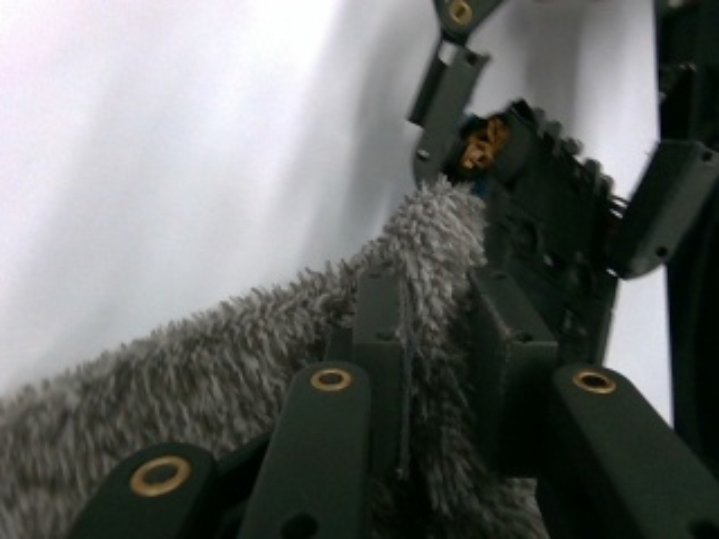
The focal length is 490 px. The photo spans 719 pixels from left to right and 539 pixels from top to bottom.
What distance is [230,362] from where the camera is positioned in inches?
3.77

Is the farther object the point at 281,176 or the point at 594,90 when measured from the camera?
the point at 594,90

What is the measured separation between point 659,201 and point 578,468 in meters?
0.099

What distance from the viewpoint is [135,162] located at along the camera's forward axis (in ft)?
0.544

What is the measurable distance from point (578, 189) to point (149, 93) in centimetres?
14.7

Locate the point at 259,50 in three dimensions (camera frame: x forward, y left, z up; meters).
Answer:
(0.187, 0.038, 0.083)

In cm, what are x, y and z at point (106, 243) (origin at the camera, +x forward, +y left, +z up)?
(15.6, 7.8, 0.8)

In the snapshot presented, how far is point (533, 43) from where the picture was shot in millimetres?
213

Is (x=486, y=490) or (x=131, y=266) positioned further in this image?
(x=131, y=266)

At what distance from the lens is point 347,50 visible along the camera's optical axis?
0.639ft

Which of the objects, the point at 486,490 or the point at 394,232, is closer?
the point at 486,490

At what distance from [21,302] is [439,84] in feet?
0.445

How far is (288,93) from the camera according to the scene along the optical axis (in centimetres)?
18.4

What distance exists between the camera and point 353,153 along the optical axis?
18.1 centimetres

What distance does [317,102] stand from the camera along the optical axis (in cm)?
18.5

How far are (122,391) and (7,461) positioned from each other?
0.023 metres

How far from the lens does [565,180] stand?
5.47 inches
